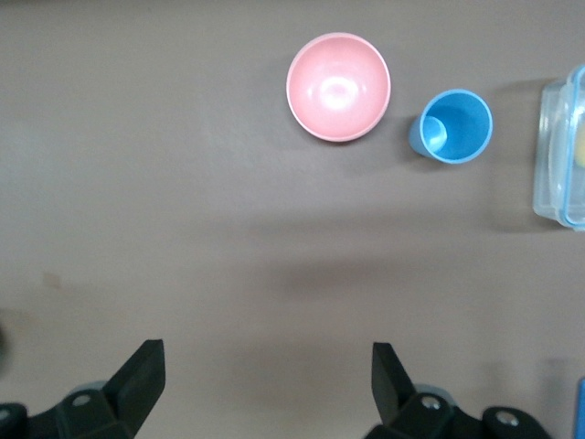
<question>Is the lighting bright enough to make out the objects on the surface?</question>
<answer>Yes, the lighting is bright enough to see the objects clearly, with soft shadows around them.</answer>
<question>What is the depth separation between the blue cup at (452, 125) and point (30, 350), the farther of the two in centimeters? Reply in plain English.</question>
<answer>That's about 11.0 cm.</answer>
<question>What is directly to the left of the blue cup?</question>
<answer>A pink bowl is to the left of the blue cup.</answer>
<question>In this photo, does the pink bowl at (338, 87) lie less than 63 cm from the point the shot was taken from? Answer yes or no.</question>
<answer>Yes</answer>
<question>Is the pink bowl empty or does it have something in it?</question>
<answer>The pink bowl is empty.</answer>
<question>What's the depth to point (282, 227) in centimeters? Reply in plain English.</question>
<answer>54.1 cm or so.</answer>
